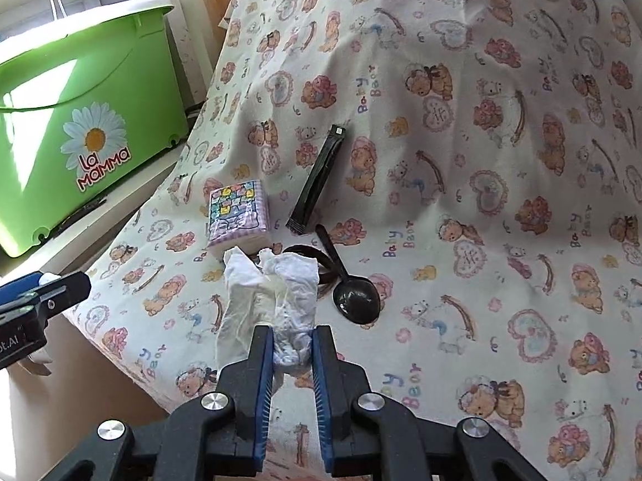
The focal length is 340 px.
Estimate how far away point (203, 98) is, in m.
0.582
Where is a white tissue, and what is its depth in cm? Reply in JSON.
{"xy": [278, 295], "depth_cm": 12.9}
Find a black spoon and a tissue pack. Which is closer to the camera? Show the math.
Black spoon: pixel (355, 295), depth ~ 22.3 cm
Tissue pack: pixel (238, 208), depth ~ 29.6 cm
Comparison: 22.3 < 29.6
Closer: black spoon
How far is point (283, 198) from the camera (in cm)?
32.8
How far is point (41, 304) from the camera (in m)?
0.144
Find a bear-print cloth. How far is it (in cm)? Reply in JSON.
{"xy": [509, 190], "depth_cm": 22.6}
